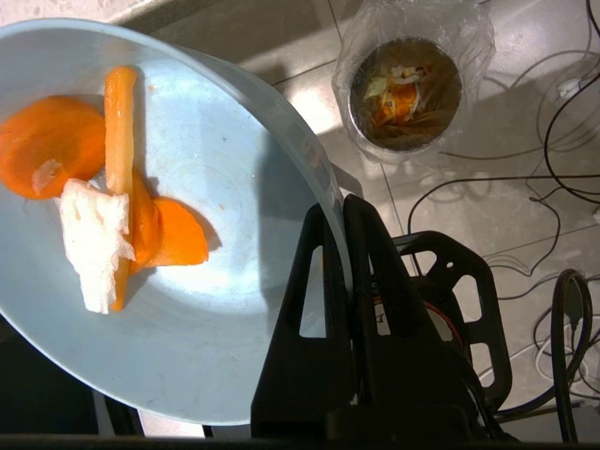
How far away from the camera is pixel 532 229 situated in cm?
105.4

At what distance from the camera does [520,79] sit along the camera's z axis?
0.946 metres

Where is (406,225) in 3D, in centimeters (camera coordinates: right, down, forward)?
(28.8, 0.2, 108.6)

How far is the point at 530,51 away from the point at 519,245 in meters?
0.486

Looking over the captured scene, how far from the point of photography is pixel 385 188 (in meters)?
1.056

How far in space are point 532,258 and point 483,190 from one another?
24.1cm

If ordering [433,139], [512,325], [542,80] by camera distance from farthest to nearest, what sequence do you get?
1. [512,325]
2. [542,80]
3. [433,139]

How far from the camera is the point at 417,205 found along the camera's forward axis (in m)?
1.064

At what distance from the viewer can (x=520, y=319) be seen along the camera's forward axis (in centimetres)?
113.9

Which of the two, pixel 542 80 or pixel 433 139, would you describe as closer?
pixel 433 139

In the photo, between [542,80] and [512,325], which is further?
[512,325]

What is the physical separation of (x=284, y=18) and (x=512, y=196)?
72.7 cm

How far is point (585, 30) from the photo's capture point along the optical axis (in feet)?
2.956

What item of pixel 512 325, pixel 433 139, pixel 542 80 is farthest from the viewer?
pixel 512 325

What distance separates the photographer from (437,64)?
28.22 inches

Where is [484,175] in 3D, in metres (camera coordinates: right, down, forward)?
(0.472, -0.128, 1.022)

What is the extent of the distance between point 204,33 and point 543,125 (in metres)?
0.864

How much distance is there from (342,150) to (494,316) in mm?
797

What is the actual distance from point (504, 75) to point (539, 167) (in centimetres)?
24.8

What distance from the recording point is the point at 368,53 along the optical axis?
2.186 ft

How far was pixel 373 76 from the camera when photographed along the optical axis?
0.751 metres

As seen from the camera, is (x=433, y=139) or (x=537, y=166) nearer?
(x=433, y=139)

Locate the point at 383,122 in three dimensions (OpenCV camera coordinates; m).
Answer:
(0.175, -0.216, 0.842)
